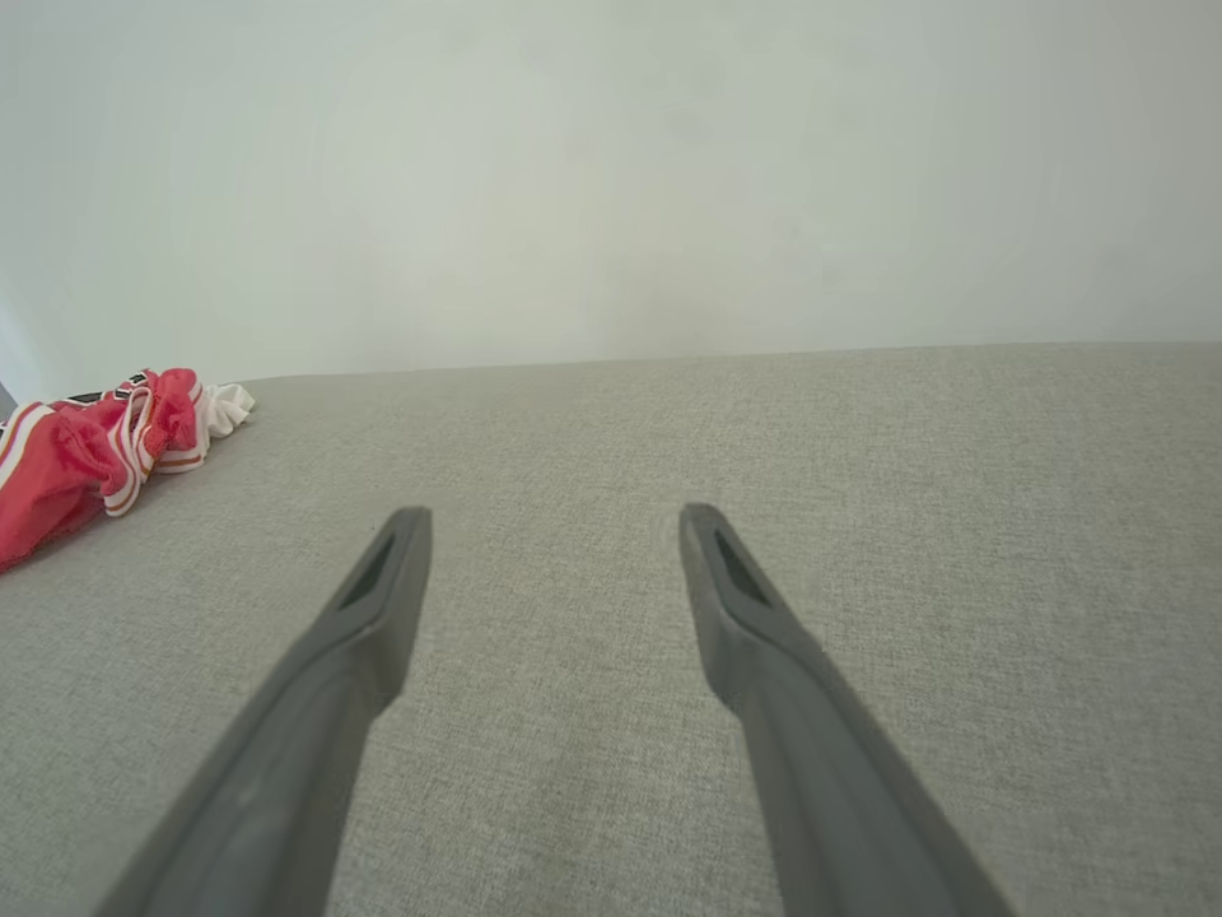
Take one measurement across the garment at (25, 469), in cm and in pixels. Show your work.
Actual span ≈ 6.6 cm
Edges: (3, 423), (57, 537)
Span in the image = √((57 − 3)² + (537 − 423)²) = 126 px
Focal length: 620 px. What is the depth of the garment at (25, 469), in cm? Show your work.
Distance from the camera = focal length × actual span ÷ span in the image = 620 × 6.6 ÷ 126 = 32.5 cm
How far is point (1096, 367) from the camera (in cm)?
28.3
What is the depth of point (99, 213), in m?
0.702
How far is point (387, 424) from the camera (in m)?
0.371
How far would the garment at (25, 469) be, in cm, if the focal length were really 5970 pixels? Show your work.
Distance from the camera = focal length × actual span ÷ span in the image = 5970 × 6.6 ÷ 126 = 312.7 cm
